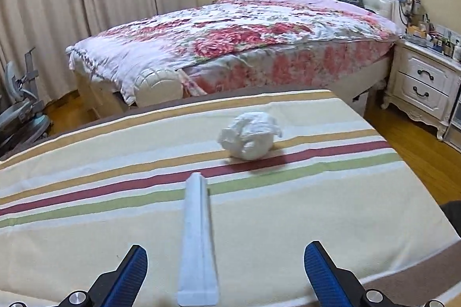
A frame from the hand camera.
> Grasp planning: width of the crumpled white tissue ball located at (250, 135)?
4.7 cm
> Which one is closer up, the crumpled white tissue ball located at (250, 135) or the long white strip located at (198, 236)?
The long white strip
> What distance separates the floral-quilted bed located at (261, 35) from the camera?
57.6 cm
